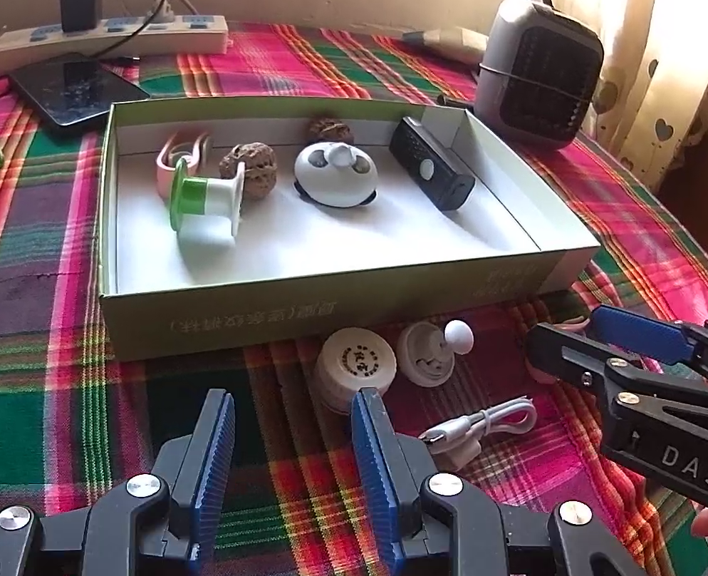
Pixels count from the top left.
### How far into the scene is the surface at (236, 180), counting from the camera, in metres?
It's about 0.174 metres away.

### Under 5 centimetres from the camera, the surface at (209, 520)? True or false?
False.

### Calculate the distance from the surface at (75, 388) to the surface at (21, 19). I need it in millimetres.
Roughly 537 millimetres in a straight line.

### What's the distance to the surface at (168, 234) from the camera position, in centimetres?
Depth: 18.8 centimetres.

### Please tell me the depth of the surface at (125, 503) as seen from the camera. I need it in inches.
Around 2.6 inches.

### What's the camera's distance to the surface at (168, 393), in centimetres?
About 13.9 centimetres.

